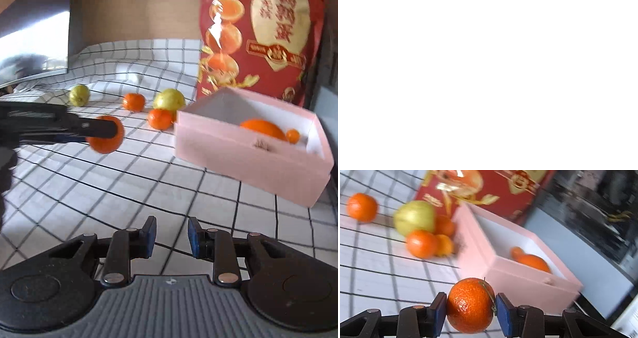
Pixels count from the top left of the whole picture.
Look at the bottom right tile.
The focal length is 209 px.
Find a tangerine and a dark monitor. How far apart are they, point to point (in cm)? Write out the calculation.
Tangerine: pixel (470, 304), depth ≈ 13.5 cm
Dark monitor: pixel (617, 185), depth ≈ 34.8 cm
Offset across the image ≈ 35.4 cm
Depth offset = 34.8 − 13.5 = 21.3 cm
Total distance = √(offset across the image² + depth offset²) = √(35.4² + 21.3²) = 41.3 cm
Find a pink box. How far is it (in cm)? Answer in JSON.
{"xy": [513, 283], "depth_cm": 26.7}
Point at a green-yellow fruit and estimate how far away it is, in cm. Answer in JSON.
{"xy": [415, 218], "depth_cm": 28.7}
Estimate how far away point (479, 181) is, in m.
0.398
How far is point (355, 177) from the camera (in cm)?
32.8
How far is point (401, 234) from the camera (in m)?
0.313
